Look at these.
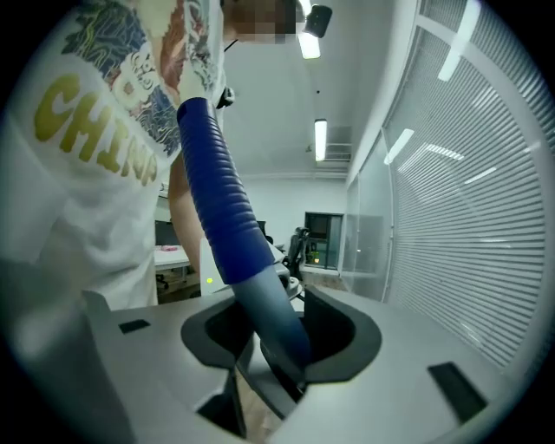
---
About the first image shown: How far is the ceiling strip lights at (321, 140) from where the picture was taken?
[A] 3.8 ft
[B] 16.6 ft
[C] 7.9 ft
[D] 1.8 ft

C

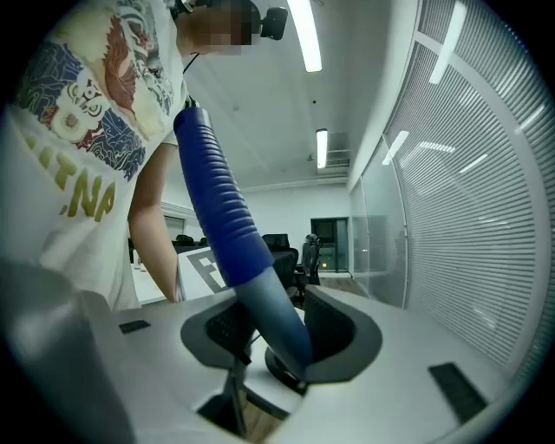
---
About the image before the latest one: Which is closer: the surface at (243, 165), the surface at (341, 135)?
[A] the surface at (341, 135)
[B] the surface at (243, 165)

A

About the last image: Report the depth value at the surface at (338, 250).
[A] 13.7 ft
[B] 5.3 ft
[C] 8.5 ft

A

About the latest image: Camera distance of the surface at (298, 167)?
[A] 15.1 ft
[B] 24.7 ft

A

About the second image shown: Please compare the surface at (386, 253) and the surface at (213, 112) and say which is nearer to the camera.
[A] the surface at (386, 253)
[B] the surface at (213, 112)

A

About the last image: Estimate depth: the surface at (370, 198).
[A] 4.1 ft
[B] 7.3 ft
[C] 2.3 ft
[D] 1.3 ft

B

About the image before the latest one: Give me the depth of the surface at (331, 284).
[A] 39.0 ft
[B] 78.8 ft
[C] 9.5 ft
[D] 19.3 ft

C

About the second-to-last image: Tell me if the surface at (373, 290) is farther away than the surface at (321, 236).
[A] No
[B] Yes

A

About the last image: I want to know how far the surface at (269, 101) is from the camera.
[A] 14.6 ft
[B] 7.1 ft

B

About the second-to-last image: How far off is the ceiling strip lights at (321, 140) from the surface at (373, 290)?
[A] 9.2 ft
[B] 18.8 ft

A

